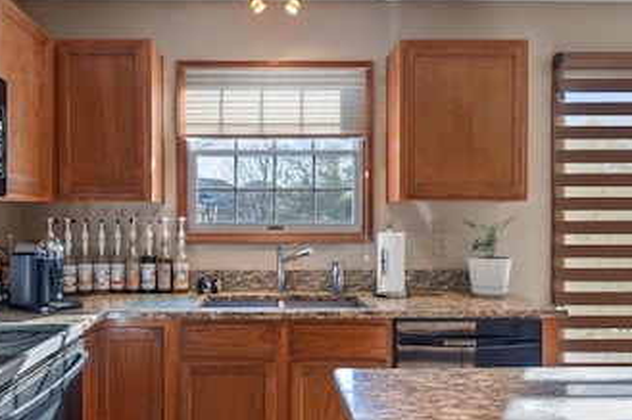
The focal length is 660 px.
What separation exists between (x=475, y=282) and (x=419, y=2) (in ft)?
4.80

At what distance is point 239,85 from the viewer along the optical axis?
3406mm

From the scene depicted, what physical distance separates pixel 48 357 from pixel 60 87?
4.89 feet

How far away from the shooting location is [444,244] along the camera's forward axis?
3.44 m

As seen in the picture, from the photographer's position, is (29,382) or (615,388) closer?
(615,388)

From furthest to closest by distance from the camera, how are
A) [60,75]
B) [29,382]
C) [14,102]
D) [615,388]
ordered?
[60,75] → [14,102] → [29,382] → [615,388]

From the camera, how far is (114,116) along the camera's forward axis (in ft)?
9.84

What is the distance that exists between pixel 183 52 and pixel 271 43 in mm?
458

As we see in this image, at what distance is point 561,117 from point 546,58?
0.32 m

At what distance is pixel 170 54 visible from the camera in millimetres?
3378

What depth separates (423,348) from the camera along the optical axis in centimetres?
272

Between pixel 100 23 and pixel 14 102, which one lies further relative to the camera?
pixel 100 23

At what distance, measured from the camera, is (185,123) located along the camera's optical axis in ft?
11.1

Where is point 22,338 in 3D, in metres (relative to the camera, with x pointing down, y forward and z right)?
(0.40, 1.98, -0.92)

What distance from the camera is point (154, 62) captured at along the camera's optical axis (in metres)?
3.09

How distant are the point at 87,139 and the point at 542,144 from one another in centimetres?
227

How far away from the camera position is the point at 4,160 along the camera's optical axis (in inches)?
90.0

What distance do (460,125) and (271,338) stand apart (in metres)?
1.30

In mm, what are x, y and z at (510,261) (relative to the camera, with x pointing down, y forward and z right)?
(256, 3239, 935)

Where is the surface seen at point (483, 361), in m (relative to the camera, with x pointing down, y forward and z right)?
(0.63, 2.73, 0.68)

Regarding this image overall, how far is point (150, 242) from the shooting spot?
329cm

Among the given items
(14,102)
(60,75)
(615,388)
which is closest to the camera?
(615,388)

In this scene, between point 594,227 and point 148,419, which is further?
point 594,227
